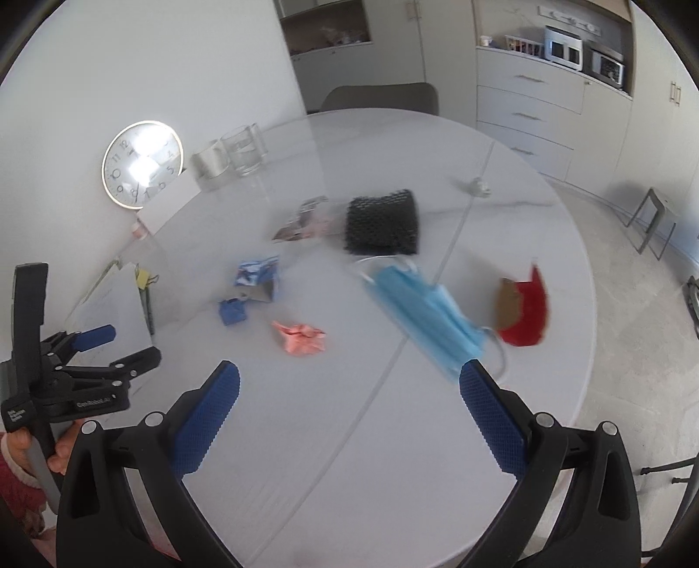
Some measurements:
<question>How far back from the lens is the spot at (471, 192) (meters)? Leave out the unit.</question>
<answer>0.436</answer>
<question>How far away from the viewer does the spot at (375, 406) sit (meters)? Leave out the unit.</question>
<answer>0.263</answer>
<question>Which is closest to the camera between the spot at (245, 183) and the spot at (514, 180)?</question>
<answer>spot at (514, 180)</answer>
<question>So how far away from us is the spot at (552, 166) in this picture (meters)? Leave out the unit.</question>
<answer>1.460</answer>
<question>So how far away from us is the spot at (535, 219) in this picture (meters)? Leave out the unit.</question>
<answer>0.372</answer>
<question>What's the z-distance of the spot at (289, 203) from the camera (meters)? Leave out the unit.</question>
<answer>0.509</answer>
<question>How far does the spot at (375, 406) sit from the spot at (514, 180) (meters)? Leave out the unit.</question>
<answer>0.499</answer>
